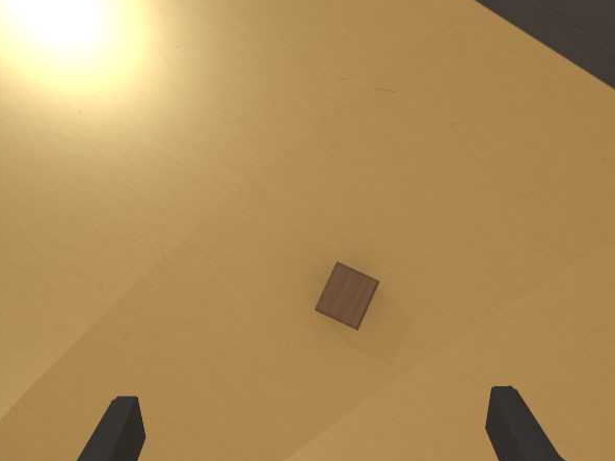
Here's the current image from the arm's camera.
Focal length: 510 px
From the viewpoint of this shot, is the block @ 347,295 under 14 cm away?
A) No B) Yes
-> A) No
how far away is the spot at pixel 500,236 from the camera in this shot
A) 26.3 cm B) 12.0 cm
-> A) 26.3 cm
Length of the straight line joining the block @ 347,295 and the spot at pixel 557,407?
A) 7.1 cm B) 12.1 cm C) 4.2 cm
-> B) 12.1 cm
